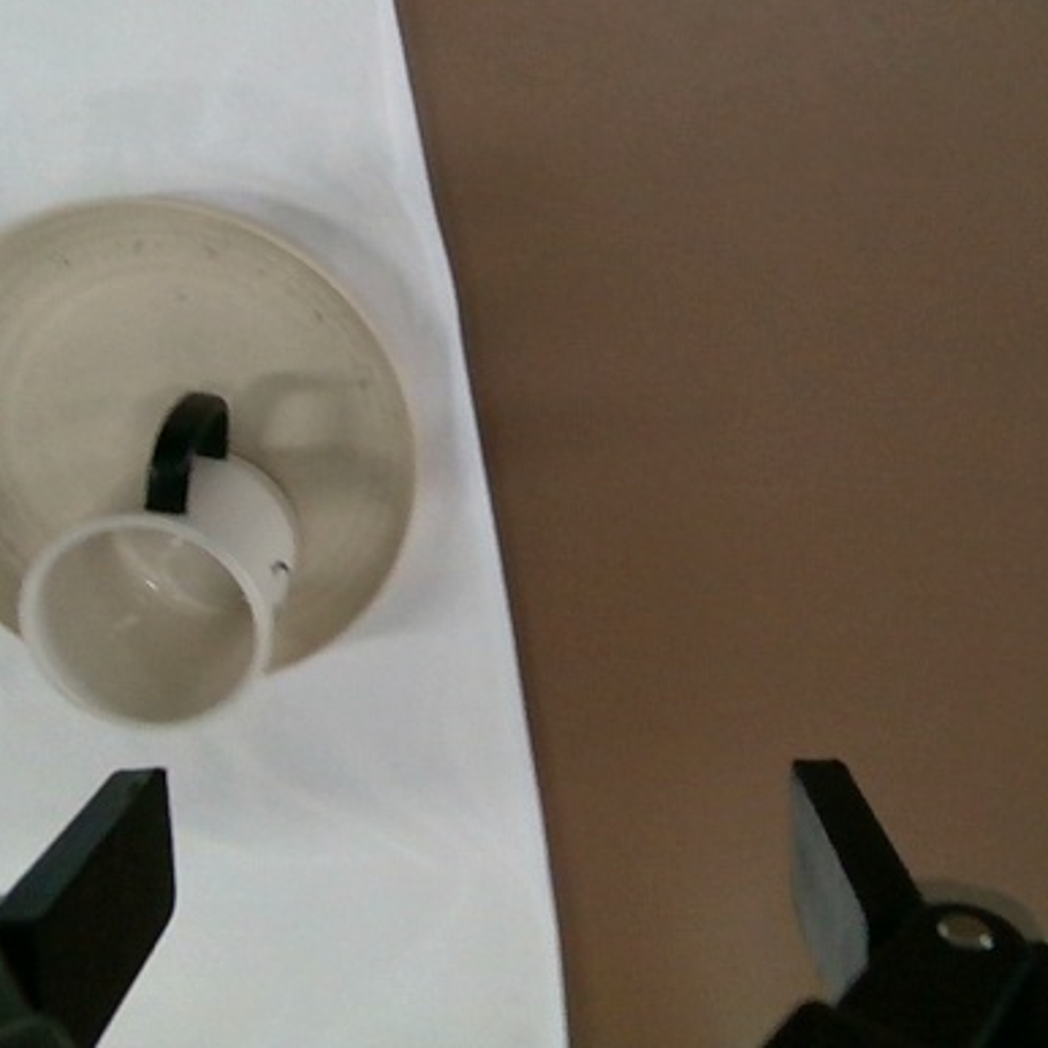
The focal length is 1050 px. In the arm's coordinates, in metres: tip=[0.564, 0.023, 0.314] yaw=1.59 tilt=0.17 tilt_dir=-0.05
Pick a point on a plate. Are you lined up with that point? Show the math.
Plate: pixel (85, 332)
Going straight down, the gripper lands at: (528, 333)
Error right in the image: about -0.195 m
Error up in the image: about 0.005 m
Image right, in the arm's axes = (cos(yaw), sin(yaw)) = (cos(1.59), sin(1.59)) = (-0.019, 1.000)
Image up, in the arm's axes = (-sin(yaw), cos(yaw)) = (-1.000, -0.019)
Move = error right * image right + error up * image up = -0.195 * (-0.019, 1.000) + 0.005 * (-1.000, -0.019) = (-0.001, -0.195) m
Target = tip + move = (0.564, 0.023) + (-0.001, -0.195) = (0.563, -0.172) m
Distance to move = sqrt((-0.001)^2 + (-0.195)^2) = 0.195 m
Lined up (within 0.02 m)? 0.195 >= 0.02, so no
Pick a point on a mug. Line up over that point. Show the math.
Mug: pixel (150, 609)
Going straight down, the gripper lands at: (528, 333)
Error right in the image: about -0.174 m
Error up in the image: about -0.122 m
Image right, in the arm's axes = (cos(yaw), sin(yaw)) = (cos(1.59), sin(1.59)) = (-0.019, 1.000)
Image up, in the arm's axes = (-sin(yaw), cos(yaw)) = (-1.000, -0.019)
Move = error right * image right + error up * image up = -0.174 * (-0.019, 1.000) + (-0.122) * (-1.000, -0.019) = (0.125, -0.172) m
Target = tip + move = (0.564, 0.023) + (0.125, -0.172) = (0.689, -0.149) m
Distance to move = sqrt(0.125^2 + (-0.172)^2) = 0.213 m
Lined up before the move (within 0.02 m)? 0.213 >= 0.02, so no
